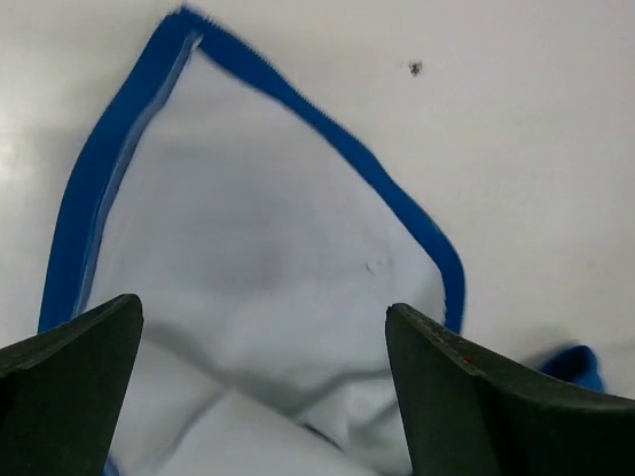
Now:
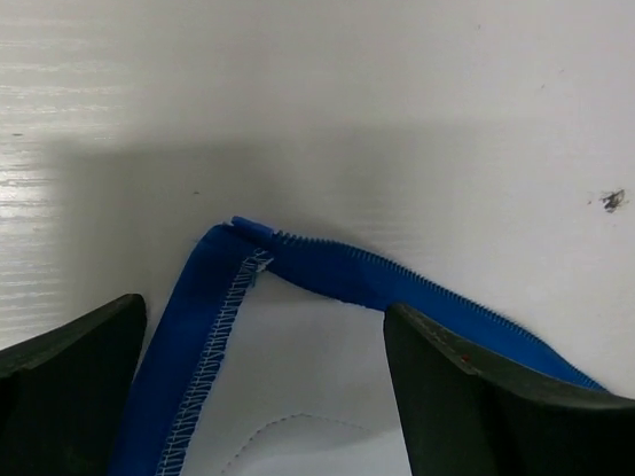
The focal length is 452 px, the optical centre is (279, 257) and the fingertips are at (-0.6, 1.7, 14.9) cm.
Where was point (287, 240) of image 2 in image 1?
[211, 25]
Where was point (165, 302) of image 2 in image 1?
[131, 66]
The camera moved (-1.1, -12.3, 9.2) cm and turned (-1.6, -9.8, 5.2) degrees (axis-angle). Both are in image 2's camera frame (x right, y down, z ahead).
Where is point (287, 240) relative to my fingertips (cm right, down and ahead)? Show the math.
Same point in image 1: (211, 25)
Lens distortion: small
Corrected for the turn = (211, 25) rotated by (1.6, 9.8, -5.2) degrees = (267, 16)
Shift in y = 16 - 240 = -224 px
Pixels from centre = 16 - 257 = -241 px
Depth = (focal length · move down - pixels from centre · move ahead) / shift = (452 · (-12.3) - (-241) · 9.2) / (-224) = (-5559.6 - (-2217.2)) / (-224) = -3342.4 / (-224) = 14.9 cm
Right of the camera = (x - centre x) · depth / focal length = (287 - 279) · 14.9 / 452 = 0.3 cm
Down from the camera = (y - centre y) · depth / focal length = (240 - 257) · 14.9 / 452 = -0.6 cm
Offset = (right, down, depth) - fingertips = (0.3, -0.6, 14.9) - (-0.6, 1.7, 14.9) = (0.9, -2.3, 0.0) cm
Between the fingers? no
